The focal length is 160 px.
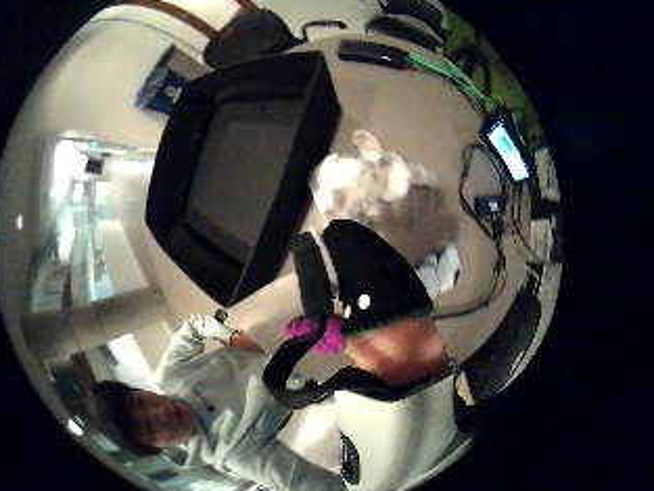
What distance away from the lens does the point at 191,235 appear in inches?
12.49

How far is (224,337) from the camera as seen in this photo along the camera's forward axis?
494mm

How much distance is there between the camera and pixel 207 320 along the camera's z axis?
1.687 feet

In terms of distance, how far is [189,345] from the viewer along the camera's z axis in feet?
1.381

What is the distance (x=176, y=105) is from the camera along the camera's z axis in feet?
0.552

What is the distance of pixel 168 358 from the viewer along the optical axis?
1.122 feet
